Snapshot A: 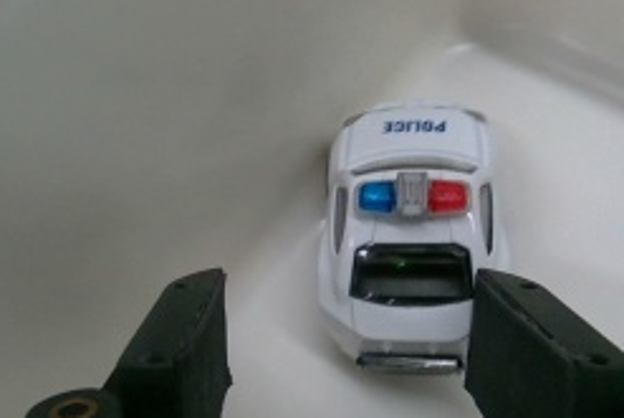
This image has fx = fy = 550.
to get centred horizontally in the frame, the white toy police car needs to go left.
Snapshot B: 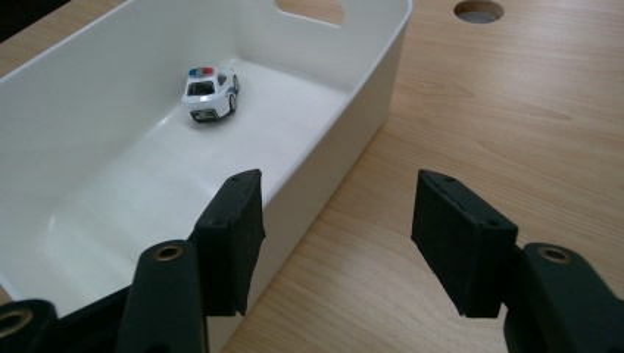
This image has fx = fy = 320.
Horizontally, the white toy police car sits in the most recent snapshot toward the left.
